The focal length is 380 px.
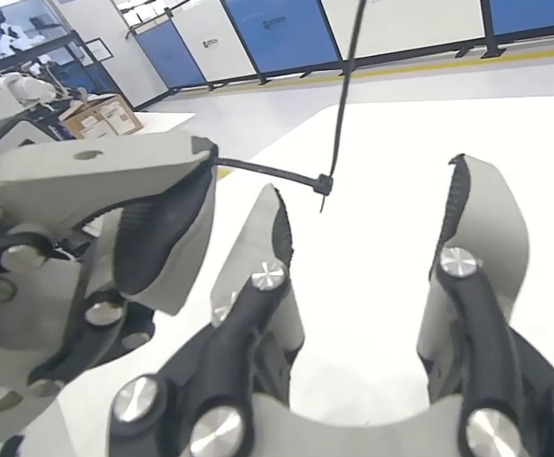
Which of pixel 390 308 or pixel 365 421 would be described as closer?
pixel 365 421

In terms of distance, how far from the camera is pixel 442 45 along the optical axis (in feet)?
7.280

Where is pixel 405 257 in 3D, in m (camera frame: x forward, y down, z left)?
(0.310, 0.025, -0.119)

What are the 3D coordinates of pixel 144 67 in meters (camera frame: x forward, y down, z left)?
(5.062, -2.145, 1.640)

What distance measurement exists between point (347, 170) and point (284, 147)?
0.193 metres

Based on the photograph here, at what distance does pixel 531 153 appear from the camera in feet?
1.048

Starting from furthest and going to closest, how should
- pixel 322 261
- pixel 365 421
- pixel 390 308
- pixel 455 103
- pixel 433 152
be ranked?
pixel 455 103, pixel 433 152, pixel 322 261, pixel 390 308, pixel 365 421

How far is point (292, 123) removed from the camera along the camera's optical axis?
8.568 ft

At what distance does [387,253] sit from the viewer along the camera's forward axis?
1.068 feet

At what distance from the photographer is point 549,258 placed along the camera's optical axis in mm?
233

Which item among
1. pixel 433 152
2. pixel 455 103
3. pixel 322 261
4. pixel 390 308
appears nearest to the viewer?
pixel 390 308

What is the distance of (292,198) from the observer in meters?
0.484

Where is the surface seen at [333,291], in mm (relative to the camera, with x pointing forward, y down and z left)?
(325, 55, -56)

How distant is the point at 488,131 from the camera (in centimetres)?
38.3

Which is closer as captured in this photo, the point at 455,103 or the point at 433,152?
the point at 433,152

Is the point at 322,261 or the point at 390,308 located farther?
the point at 322,261

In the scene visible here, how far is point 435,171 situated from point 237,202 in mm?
287

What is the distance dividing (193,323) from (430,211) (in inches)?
10.12

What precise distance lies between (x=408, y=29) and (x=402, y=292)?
105.57 inches

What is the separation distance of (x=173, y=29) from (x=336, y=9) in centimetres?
236.8

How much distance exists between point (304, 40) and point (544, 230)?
11.069 feet

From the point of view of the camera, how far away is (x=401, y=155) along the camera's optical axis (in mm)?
438

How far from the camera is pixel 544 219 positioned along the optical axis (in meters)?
0.258
